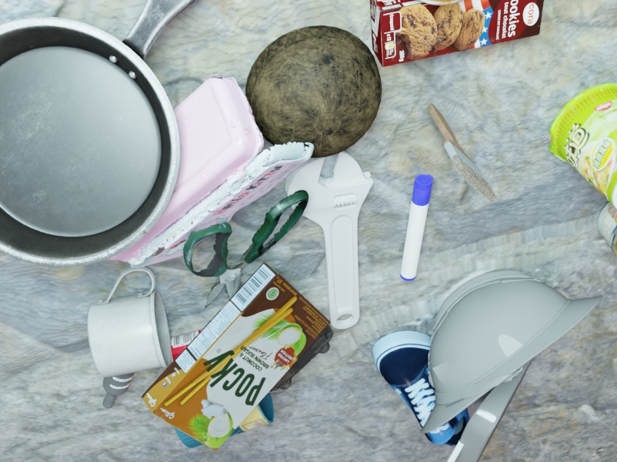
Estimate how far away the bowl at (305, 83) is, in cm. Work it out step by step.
Edge pixels: (245, 89), (382, 89)
True size: about 11.9 cm
Apparent size = 382 - 245 = 137 px
Focal length: about 710 px
Distance = focal length * true size / apparent size = 710 * 11.9 / 137 = 61.7 cm
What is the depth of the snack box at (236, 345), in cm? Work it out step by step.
Edge pixels: (301, 294), (176, 428)
True size: about 19.4 cm
Apparent size = sqrt((301 - 176)^2 + (428 - 294)^2) = 183 px
Distance = focal length * true size / apparent size = 710 * 19.4 / 183 = 75.3 cm
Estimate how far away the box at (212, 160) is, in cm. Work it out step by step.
Edge pixels: (110, 259), (260, 131)
True size: about 17.2 cm
Apparent size = sqrt((260 - 110)^2 + (259 - 131)^2) = 197 px
Distance = focal length * true size / apparent size = 710 * 17.2 / 197 = 62.0 cm
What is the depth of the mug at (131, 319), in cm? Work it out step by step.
Edge pixels: (129, 269), (129, 373)
True size: about 10.8 cm
Apparent size = 373 - 269 = 104 px
Distance = focal length * true size / apparent size = 710 * 10.8 / 104 = 73.7 cm
